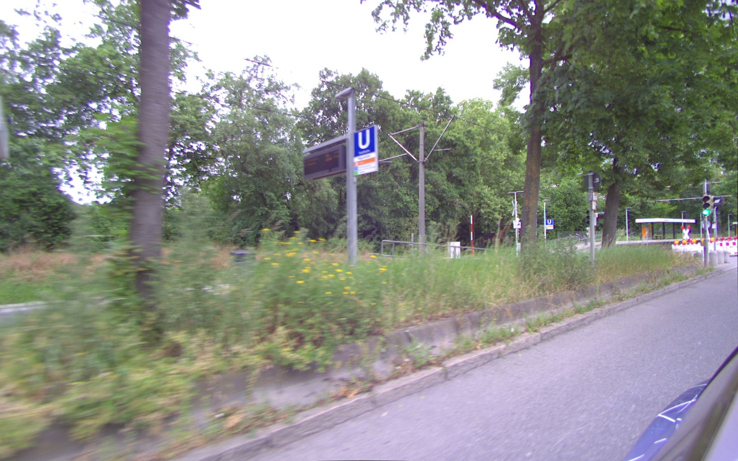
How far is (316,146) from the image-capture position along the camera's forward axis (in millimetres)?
9305

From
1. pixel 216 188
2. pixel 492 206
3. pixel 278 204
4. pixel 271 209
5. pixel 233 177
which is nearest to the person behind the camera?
pixel 233 177

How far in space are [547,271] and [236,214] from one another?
68.0ft

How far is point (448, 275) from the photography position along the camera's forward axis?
5.26 meters

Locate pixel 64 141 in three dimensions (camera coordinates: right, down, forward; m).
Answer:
(-13.46, -3.65, 17.15)

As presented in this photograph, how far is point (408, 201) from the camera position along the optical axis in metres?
29.6

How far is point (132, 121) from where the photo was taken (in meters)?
3.58

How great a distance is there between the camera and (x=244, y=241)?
847 inches

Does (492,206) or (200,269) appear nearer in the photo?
(200,269)

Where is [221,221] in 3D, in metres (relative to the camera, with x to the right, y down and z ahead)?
(-7.69, -0.23, 20.58)

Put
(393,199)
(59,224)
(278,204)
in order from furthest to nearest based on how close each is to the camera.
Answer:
(393,199)
(278,204)
(59,224)

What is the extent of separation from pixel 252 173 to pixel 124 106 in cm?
1816

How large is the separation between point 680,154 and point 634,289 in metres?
8.15

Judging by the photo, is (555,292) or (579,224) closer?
(555,292)

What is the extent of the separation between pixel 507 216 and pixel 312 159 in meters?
38.7

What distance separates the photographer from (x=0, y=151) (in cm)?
565

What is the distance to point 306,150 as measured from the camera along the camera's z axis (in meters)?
9.67

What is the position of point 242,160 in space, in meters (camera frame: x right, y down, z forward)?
(-6.17, -3.22, 19.34)

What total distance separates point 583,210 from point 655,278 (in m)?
40.5

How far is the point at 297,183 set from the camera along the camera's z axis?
23599mm

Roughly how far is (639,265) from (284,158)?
610 inches

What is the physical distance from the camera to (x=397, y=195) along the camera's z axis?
29.4 m

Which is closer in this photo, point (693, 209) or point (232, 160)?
point (232, 160)
